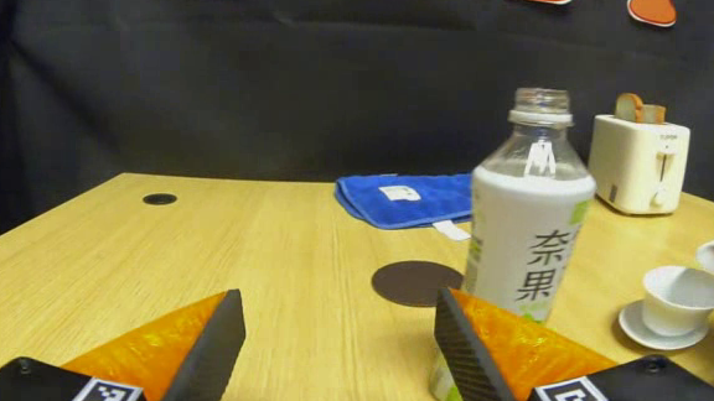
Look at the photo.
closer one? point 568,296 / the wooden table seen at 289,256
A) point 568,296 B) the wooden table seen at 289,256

A)

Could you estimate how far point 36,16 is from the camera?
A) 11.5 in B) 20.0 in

B)

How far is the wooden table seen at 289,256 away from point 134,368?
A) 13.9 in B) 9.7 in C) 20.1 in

A)

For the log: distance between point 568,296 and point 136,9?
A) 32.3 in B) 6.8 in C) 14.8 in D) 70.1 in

A)

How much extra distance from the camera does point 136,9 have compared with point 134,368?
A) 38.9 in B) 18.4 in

B)

